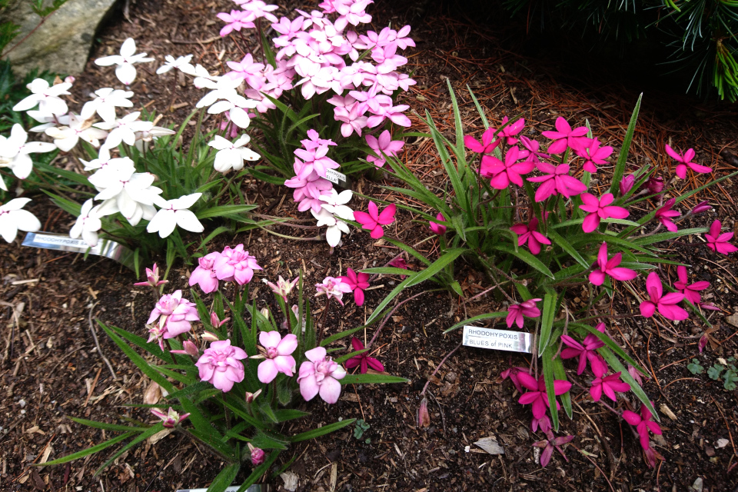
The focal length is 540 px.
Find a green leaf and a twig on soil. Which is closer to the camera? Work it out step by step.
Green leaf: pixel (321, 430), depth ≈ 30.0 cm
Twig on soil: pixel (98, 344), depth ≈ 38.0 cm
Compare the depths: 30.0 < 38.0
Answer: green leaf
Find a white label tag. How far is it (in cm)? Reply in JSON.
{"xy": [497, 339], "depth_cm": 33.8}
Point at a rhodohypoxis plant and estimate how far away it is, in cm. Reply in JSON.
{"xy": [554, 248], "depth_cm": 33.7}
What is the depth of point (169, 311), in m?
0.277
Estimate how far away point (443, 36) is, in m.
0.526
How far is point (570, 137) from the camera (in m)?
0.299
